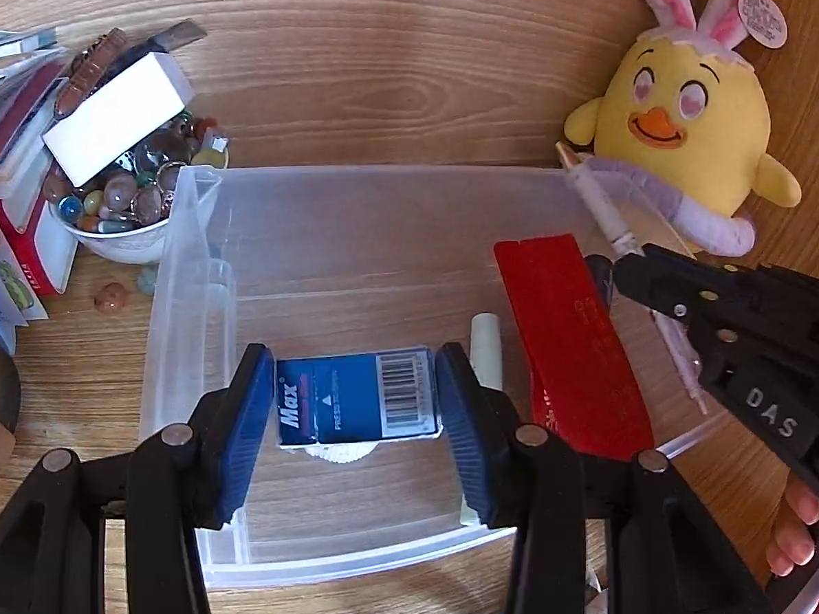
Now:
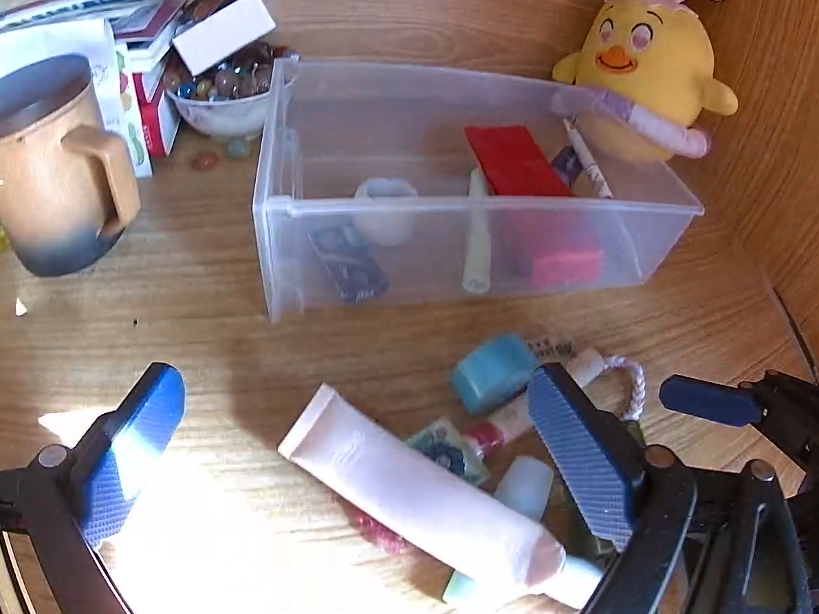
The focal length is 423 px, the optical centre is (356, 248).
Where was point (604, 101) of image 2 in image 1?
[644, 190]
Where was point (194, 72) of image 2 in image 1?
[77, 182]
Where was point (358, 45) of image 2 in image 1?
[315, 106]
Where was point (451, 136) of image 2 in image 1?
[446, 254]
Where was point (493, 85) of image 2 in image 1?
[509, 185]
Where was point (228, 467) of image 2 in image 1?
out of view
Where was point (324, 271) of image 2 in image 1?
hidden
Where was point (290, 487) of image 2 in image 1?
out of view
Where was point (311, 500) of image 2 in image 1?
out of view
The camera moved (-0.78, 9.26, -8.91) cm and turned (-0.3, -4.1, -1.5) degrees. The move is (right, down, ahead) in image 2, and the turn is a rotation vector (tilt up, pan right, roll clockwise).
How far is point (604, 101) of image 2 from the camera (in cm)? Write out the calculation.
Match in image 1: (644, 190)
Lens distortion: too large to triangulate
Estimated depth ≈ 30.1 cm
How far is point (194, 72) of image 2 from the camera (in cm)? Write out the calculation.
Match in image 1: (77, 182)
Lens distortion: too large to triangulate
Estimated depth ≈ 27.8 cm
